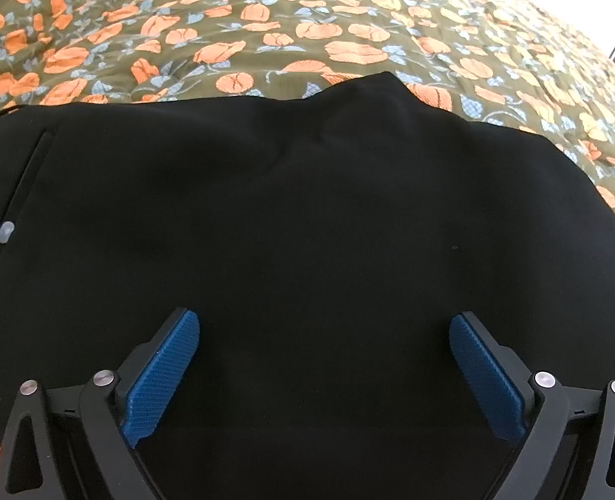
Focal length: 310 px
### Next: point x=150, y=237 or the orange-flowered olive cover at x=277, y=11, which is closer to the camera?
point x=150, y=237

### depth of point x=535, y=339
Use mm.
roughly 98 mm

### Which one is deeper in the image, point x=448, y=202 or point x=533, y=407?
point x=448, y=202

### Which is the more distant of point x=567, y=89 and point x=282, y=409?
point x=567, y=89

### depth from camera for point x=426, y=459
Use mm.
roughly 84 mm

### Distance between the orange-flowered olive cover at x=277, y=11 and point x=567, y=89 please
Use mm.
roughly 393 mm

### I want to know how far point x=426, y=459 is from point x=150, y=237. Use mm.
roughly 135 mm

